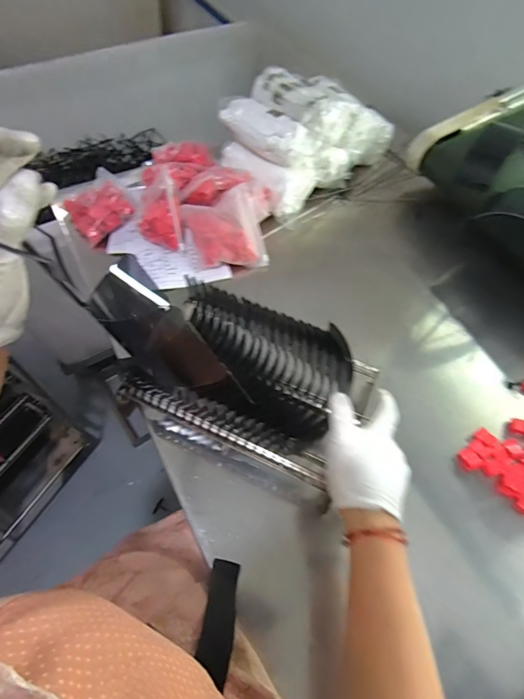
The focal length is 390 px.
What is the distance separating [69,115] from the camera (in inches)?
52.47

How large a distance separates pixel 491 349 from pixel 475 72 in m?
1.662

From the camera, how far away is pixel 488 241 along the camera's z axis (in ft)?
2.096

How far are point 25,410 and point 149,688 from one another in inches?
40.09

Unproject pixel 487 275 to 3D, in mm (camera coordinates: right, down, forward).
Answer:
(469, -154, 817)

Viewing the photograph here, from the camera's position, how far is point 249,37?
1.487m

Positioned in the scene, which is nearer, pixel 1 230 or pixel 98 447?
pixel 1 230

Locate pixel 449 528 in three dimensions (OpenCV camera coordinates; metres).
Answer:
(0.635, 0.607, 1.328)

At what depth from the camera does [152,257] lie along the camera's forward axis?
71.5 centimetres

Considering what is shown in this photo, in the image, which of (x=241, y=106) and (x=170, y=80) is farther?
(x=170, y=80)

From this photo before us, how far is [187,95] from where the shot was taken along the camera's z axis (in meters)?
1.545

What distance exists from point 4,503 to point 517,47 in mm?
2565

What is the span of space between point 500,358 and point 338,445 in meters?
0.616

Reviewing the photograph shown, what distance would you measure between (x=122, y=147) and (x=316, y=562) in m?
1.525

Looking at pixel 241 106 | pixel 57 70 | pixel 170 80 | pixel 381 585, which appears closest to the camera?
pixel 381 585

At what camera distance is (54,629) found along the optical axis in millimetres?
229

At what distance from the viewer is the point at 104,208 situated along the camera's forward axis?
2.358 ft

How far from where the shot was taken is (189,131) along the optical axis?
1.634 metres

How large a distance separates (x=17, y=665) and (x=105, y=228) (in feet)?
2.199

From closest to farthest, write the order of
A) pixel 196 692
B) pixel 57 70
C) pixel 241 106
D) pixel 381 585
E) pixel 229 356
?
pixel 196 692, pixel 381 585, pixel 229 356, pixel 241 106, pixel 57 70

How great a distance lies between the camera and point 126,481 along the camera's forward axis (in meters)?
1.326

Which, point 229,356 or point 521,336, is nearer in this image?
point 229,356

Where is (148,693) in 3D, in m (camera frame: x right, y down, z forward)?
(-0.064, 0.194, 0.221)
